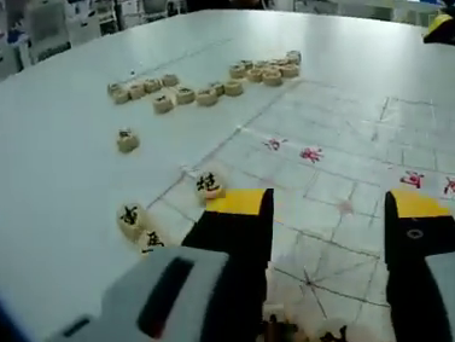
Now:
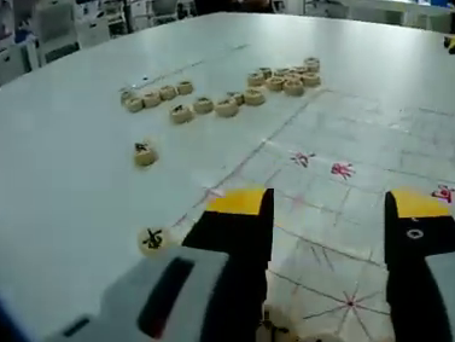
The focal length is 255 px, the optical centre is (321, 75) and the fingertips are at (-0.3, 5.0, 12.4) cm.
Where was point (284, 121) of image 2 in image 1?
[260, 109]
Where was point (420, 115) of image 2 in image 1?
[397, 105]
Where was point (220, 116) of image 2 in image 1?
[200, 105]
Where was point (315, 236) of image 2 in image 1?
[282, 216]
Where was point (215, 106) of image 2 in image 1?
[196, 97]
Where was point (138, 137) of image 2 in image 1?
[122, 125]
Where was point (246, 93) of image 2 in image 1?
[226, 84]
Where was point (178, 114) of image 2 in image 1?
[159, 103]
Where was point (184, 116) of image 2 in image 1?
[165, 106]
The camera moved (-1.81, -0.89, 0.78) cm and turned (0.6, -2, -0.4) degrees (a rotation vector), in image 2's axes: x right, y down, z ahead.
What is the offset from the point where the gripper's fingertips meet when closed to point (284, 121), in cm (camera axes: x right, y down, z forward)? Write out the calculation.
Match in image 1: (260, 109)
Lens distortion: small
Without the rotation = (260, 109) rotated by (-0.6, 2, 0.4) degrees = (269, 111)
Disparity in x = 269 - 284 = -15 px
Pixels from centre = 269 - 321 = -52 px
Depth = (focal length * move right - pixels from centre * move ahead) / disparity = (255 * (-1.81) - (-52) * 0.78) / (-15) = (-461.55 - (-40.56)) / (-15) = -420.99 / (-15) = 28.1 cm
Right of the camera = (x - centre x) * depth / focal length = (284 - 321) * 28.1 / 255 = -4.1 cm
Down from the camera = (y - centre y) * depth / focal length = (121 - 75) * 28.1 / 255 = 5.1 cm
From the fingertips = (right, down, depth) - fingertips = (-4.1, 5.1, 28.1) - (-0.3, 5.0, 12.4) = (-3.8, 0.1, 15.7) cm
Between the fingers? no
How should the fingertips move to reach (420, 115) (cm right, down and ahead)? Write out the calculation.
Match in image 1: (397, 105)
Lens distortion: too large to triangulate
Depth by eye: about 28.9 cm
Right of the camera: about 12.0 cm
Down from the camera: about 4.8 cm
From the fingertips = (right, down, depth) - fingertips = (12.0, 4.8, 28.9) - (-0.3, 5.0, 12.4) = (12.3, -0.2, 16.5) cm
Between the fingers? no
